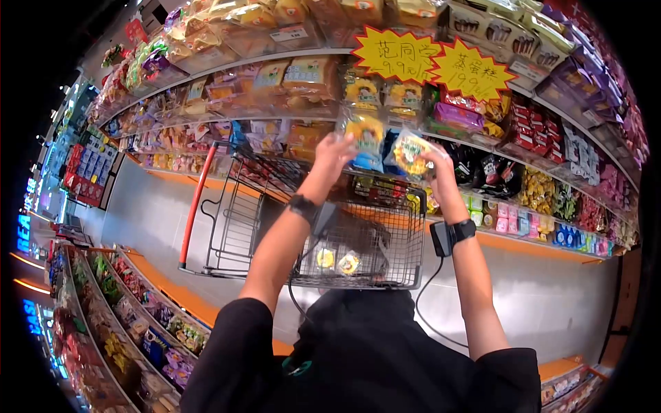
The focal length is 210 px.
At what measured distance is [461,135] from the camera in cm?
49.6

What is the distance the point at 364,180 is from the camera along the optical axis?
929 mm

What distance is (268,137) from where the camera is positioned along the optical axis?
851 millimetres

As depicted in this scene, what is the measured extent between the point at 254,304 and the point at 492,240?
146.5cm

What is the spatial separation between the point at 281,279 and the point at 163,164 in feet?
6.519

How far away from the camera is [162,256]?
1724 mm

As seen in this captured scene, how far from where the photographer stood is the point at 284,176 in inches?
37.38

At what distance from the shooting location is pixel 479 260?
316mm

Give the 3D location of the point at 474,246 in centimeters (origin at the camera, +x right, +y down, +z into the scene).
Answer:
(26.7, 6.8, 32.6)

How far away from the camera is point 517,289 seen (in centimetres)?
110.4

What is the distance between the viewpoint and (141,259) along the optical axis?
164.5cm

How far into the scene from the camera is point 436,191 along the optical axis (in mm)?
401

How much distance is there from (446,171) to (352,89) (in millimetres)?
331

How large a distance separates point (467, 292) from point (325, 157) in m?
0.393

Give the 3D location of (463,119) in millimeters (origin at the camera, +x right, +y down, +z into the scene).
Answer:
(339, -233, 431)

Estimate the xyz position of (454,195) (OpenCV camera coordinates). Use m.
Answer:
(0.229, -0.029, 0.349)
